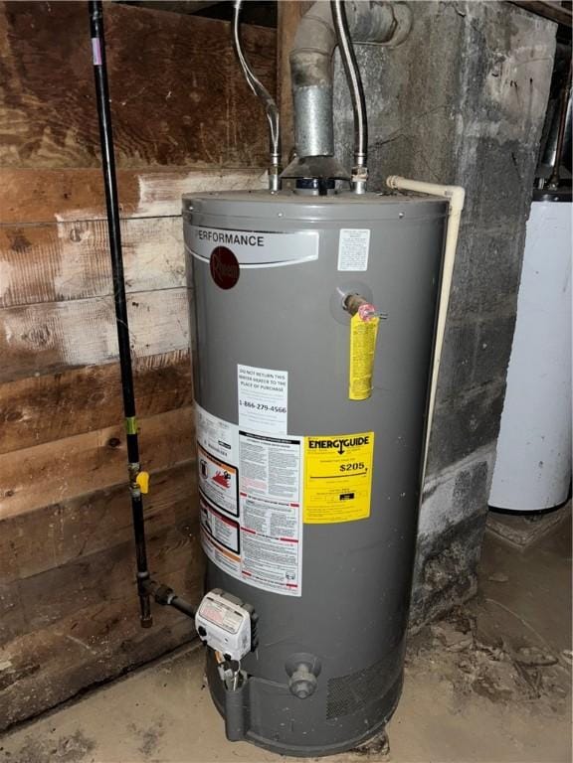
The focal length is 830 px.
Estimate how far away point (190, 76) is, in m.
1.812
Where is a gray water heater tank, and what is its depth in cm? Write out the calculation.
Location: (310, 445)
Endpoints: (310, 199), (310, 755)
Span in the image = 755 - 199 = 556 px
True span ≈ 114.5 cm
Distance from the camera = focal length · true span / span in the image = 830 · 114.5 / 556 = 170.9 cm
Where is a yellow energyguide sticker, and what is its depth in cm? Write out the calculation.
Location: (337, 478)
Endpoints: (328, 523), (347, 434)
Span in the image = √((347 - 328)² + (523 - 434)²) = 91 px
True span ≈ 18.6 cm
Distance from the camera = focal length · true span / span in the image = 830 · 18.6 / 91 = 169.6 cm
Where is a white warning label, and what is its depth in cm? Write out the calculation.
Location: (252, 504)
Endpoints: (228, 422), (276, 591)
Span in the image = √((276 - 228)² + (591 - 422)²) = 176 px
True span ≈ 37.4 cm
Distance from the camera = focal length · true span / span in the image = 830 · 37.4 / 176 = 176.4 cm
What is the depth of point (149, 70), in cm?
176.2
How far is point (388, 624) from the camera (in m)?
1.915
